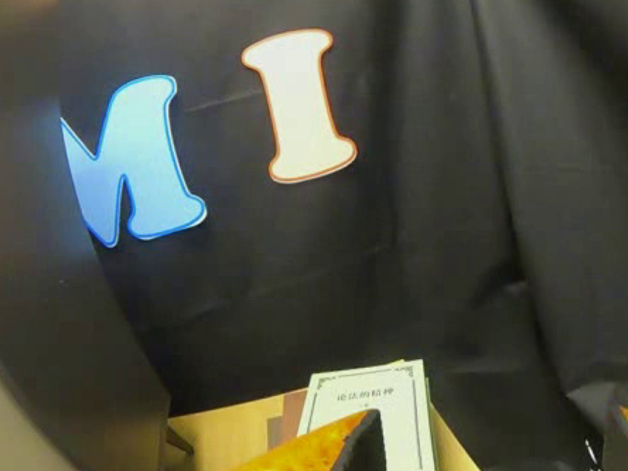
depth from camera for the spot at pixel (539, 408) 83 centimeters
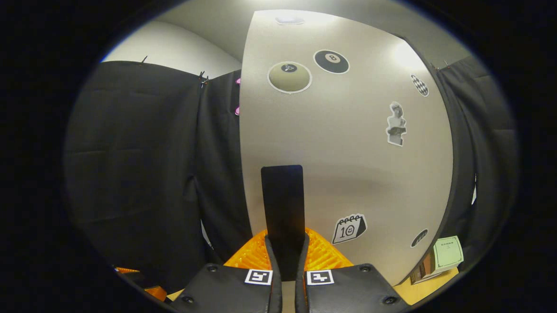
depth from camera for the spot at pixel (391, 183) 14 centimeters
